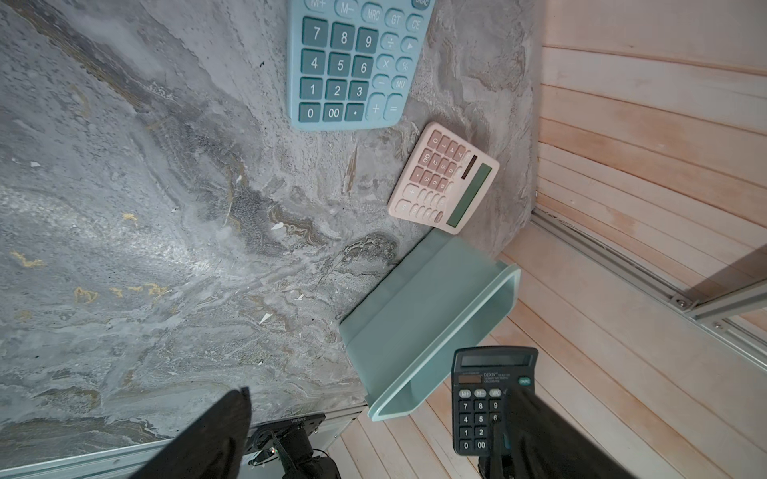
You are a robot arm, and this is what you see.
Prompt: Rebuilding this photo as paper cutout layers, should the blue calculator located at (x=355, y=42) be placed in front of the pink calculator located at (x=448, y=173)?
Response: yes

Prompt: If the lens is focused on the pink calculator located at (x=448, y=173), should I tell the photographer to turn the focus nearer or farther to sharpen the blue calculator located at (x=355, y=42)?
Response: nearer

